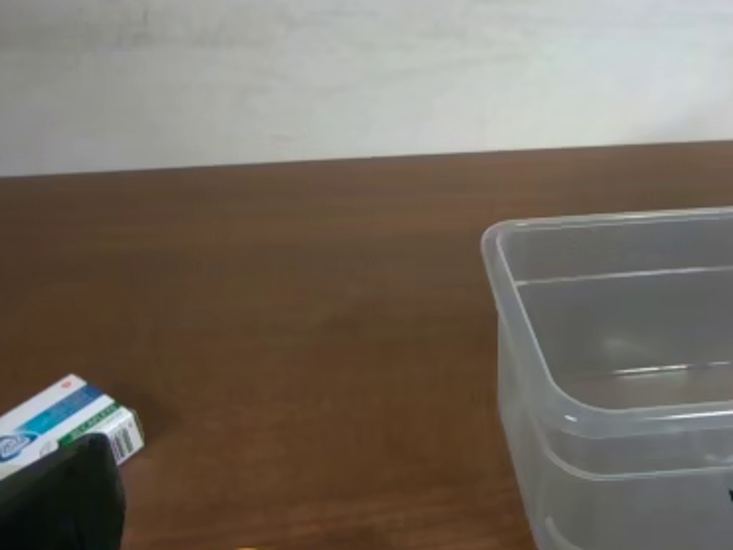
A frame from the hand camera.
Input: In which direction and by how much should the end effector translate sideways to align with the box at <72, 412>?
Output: 17.2 centimeters to the left to line up with the box at <72, 412>.
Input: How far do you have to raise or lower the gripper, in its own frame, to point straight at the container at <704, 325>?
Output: The gripper's vertical error to the container at <704, 325>, expressed in its own frame, is 12.3 centimeters down.
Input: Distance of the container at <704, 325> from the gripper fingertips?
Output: It measures 29.2 centimeters.
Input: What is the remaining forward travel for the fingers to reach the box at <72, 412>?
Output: Estimated 16.3 centimeters.
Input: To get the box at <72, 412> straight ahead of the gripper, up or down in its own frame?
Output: To aim directly at the box at <72, 412>, the end effector must shift, in its own frame, down.
